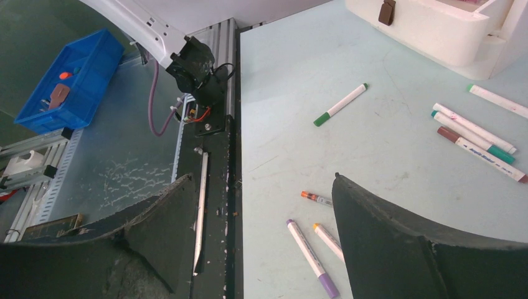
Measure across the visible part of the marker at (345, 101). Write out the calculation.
True size ≈ 12.3 cm
Edges: (315, 125), (367, 84)
Size in the image = √((367 − 315)² + (125 − 84)²) = 66 px
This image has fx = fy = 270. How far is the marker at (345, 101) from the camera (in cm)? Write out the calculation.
Depth = focal length × true size ÷ size in the image = 270 × 12.3 ÷ 66 = 50.3 cm
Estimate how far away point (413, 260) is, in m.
0.068
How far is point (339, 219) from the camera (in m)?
0.134
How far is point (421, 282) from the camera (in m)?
0.064
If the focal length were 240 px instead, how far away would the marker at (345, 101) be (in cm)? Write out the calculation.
Depth = focal length × true size ÷ size in the image = 240 × 12.3 ÷ 66 = 44.7 cm
